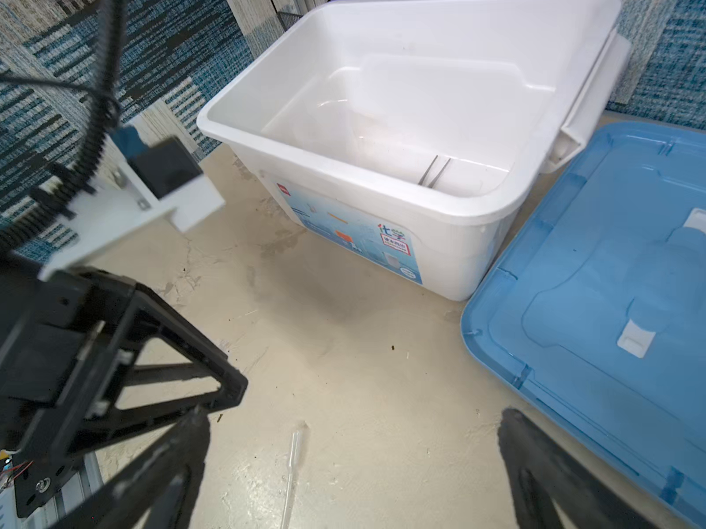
(1) I need to know which is nearer the camera, the white box @ (394, 237) or the spot at pixel (273, 232). Tell me briefly.
Solution: It looks like the white box @ (394, 237) is nearer.
(2) How much further away from here is the spot at pixel (420, 146) than the spot at pixel (164, 200)? Tell me briefly.
Solution: 270 mm.
(3) What's the length of the vector from the spot at pixel (555, 417) to the spot at pixel (273, 232)? Tell me briefly.
Solution: I get 385 mm.
(4) Let me know the depth of the spot at pixel (555, 417). Tell me briefly.
Solution: Roughly 240 mm from the viewpoint.
(5) How distant is the white box @ (394, 237) from the spot at pixel (407, 104)? Tell me briefly.
Solution: My estimate is 225 mm.
(6) Compute the depth of the spot at pixel (284, 306) in camera coordinates. Tell me briefly.
Solution: Its depth is about 376 mm.
(7) Depth ordering question: the spot at pixel (407, 104) in front of the spot at pixel (648, 269) relative to the camera? Reply YES or NO.
Solution: NO
(8) Please determine how far apart the spot at pixel (420, 146) and the spot at pixel (648, 269) are. Tell me briefly.
Solution: It comes to 288 mm.
